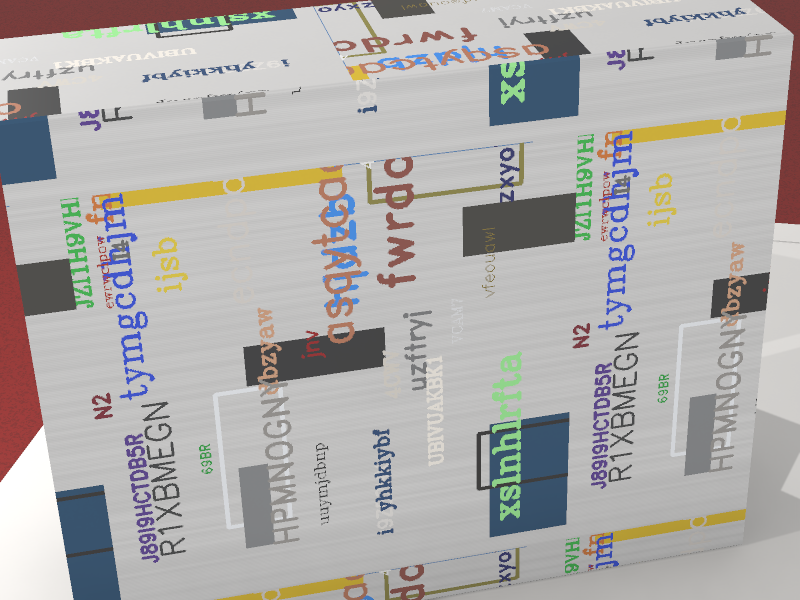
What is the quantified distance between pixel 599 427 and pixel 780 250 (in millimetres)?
229

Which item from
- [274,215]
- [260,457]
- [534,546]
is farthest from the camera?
[534,546]

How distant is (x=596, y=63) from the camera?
1.287 feet

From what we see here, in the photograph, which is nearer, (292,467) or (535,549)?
(292,467)

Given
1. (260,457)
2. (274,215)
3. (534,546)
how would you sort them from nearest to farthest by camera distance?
1. (274,215)
2. (260,457)
3. (534,546)

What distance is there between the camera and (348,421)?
428 millimetres

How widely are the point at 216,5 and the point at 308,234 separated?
1.603 metres

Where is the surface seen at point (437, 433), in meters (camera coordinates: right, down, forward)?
(0.010, 0.037, 0.437)

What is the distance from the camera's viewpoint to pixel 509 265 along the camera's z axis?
0.415 metres

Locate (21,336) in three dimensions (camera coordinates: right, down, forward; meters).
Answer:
(-0.305, 0.029, 1.272)

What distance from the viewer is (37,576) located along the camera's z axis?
1.577 ft

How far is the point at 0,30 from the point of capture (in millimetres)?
1894

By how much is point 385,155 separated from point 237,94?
0.133ft

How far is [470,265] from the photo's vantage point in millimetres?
413

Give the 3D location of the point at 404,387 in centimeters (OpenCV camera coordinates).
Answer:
(0.1, 2.4, 42.7)

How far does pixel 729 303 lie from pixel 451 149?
9.7cm

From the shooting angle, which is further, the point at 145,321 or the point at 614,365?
the point at 614,365

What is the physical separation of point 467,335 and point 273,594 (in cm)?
9.7

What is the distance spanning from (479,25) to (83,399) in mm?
141

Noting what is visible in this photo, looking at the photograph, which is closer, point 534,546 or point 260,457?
point 260,457

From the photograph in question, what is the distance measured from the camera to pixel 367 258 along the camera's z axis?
0.405 metres

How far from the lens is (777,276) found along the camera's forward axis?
0.628 metres

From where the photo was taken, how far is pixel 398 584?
46.0 centimetres
